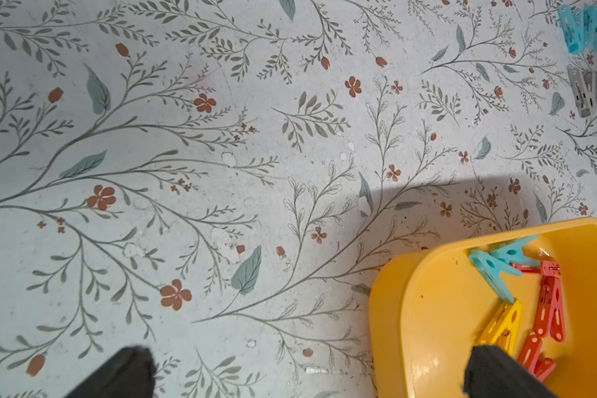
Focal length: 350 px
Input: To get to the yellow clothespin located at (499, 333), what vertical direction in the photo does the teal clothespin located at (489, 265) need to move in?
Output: Down
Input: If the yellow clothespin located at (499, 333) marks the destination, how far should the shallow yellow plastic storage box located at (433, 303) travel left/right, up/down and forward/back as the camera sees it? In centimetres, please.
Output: Right by 6.3 cm; down by 3.0 cm; forward by 1.3 cm
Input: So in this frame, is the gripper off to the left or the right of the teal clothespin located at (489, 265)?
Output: Left
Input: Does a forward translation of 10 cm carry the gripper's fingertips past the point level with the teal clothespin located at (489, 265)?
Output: No
